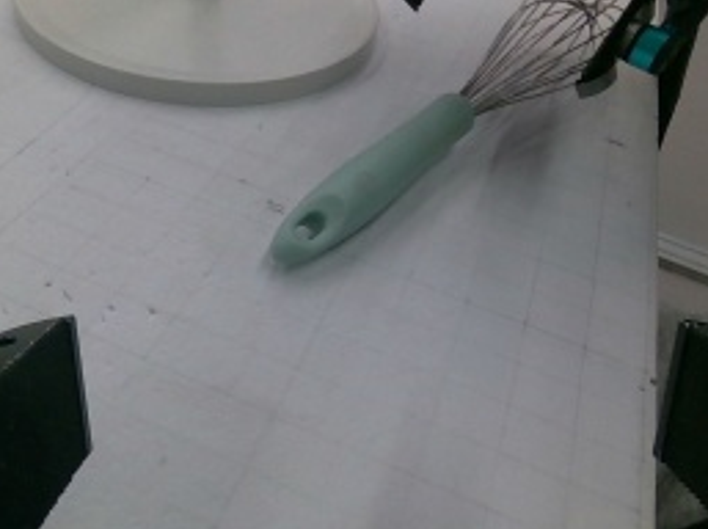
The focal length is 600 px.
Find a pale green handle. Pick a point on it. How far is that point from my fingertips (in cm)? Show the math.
Where the fingertips would meet: pixel (362, 348), depth ~ 11.4 cm
Pale green handle: pixel (381, 172), depth ~ 24.5 cm
Forward = object depth - fingertip depth = 24.5 - 11.4 = 13.1 cm
Right of the fingertips ~ 1.9 cm
Down from the fingertips ~ -6.3 cm
Total distance = sqrt(forward**2 + right**2 + down**2) = sqrt(13.1**2 + 1.9**2 + (-6.3)**2) = 14.7 cm
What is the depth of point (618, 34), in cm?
22.4
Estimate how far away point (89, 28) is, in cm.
30.7
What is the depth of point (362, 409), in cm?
19.8
